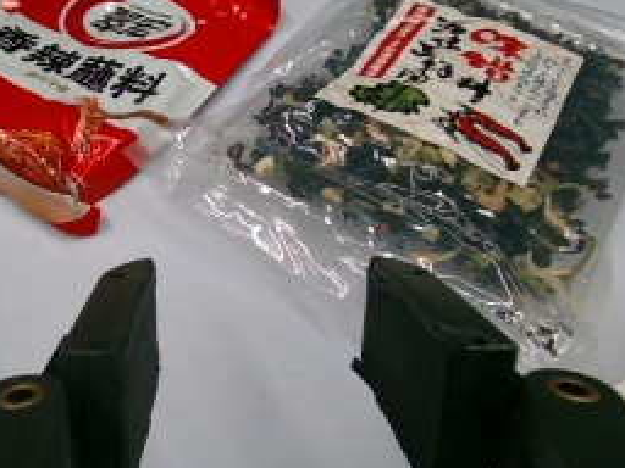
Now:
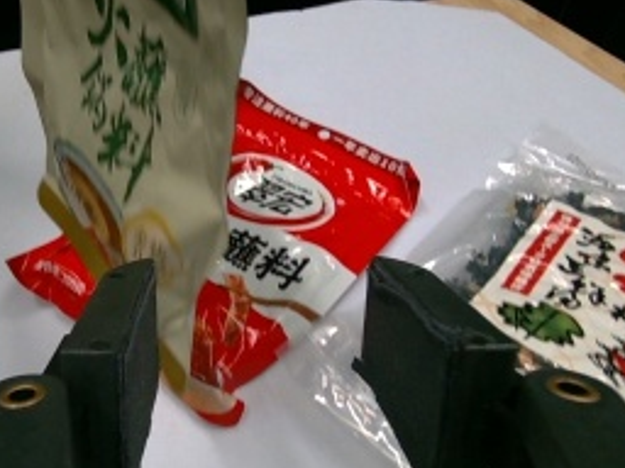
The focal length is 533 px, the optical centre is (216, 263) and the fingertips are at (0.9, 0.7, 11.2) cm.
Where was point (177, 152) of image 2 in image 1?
out of view
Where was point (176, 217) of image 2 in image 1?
out of view
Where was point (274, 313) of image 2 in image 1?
[129, 124]
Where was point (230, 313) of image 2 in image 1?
[79, 125]
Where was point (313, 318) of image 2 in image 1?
[168, 124]
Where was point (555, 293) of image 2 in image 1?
[405, 73]
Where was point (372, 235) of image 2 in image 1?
[234, 48]
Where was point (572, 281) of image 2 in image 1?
[423, 61]
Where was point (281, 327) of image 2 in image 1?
[136, 135]
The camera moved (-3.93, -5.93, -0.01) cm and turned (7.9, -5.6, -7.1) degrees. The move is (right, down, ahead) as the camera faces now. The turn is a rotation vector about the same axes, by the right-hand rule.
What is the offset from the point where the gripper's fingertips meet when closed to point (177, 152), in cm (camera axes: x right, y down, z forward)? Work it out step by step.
Match in image 1: out of view, so can't triangulate
Depth ≈ 15.0 cm
Right of the camera = (x - centre x) * depth / focal length = (177 - 216) * 15.0 / 533 = -1.1 cm
Down from the camera = (y - centre y) * depth / focal length = (152 - 263) * 15.0 / 533 = -3.1 cm
Offset = (right, down, depth) - fingertips = (-1.1, -3.1, 15.0) - (0.9, 0.7, 11.2) = (-2.0, -3.8, 3.8) cm
Is that point where the fingertips would close? no
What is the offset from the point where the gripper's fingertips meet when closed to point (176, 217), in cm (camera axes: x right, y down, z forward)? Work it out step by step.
Match in image 1: out of view, so can't triangulate
Depth ≈ 15.5 cm
Right of the camera = (x - centre x) * depth / focal length = (176 - 216) * 15.5 / 533 = -1.2 cm
Down from the camera = (y - centre y) * depth / focal length = (217 - 263) * 15.5 / 533 = -1.3 cm
Offset = (right, down, depth) - fingertips = (-1.2, -1.3, 15.5) - (0.9, 0.7, 11.2) = (-2.1, -2.0, 4.3) cm
Is that point where the fingertips would close? no
